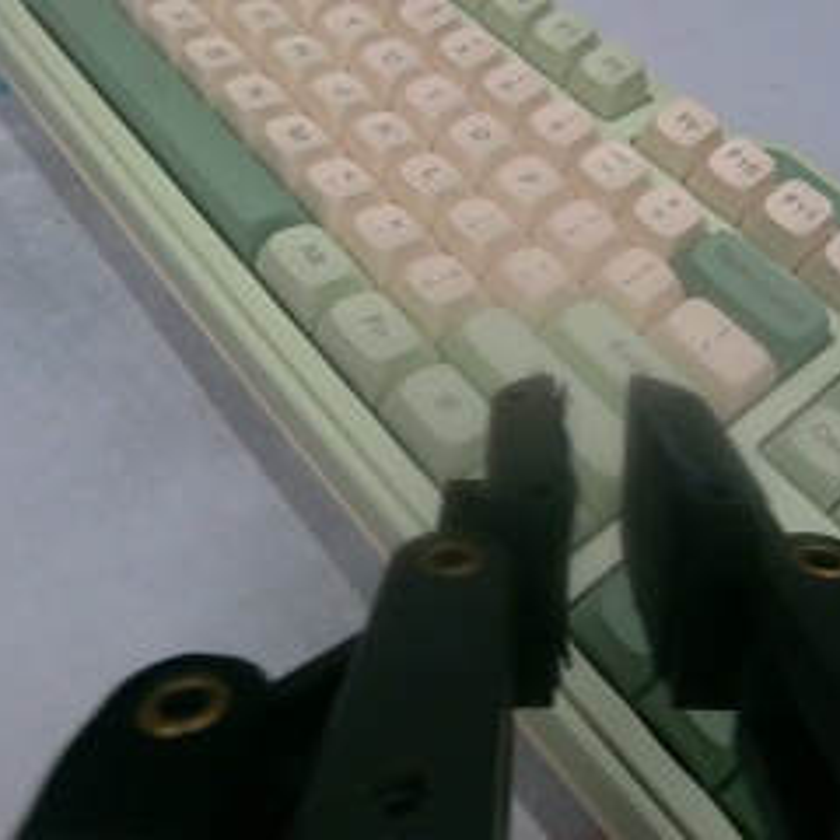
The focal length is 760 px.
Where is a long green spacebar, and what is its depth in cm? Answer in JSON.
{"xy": [229, 187], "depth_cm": 17.0}
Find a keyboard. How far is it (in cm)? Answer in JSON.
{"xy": [435, 208], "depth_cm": 17.7}
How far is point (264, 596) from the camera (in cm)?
14.9
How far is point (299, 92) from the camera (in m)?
0.197
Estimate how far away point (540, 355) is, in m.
0.156
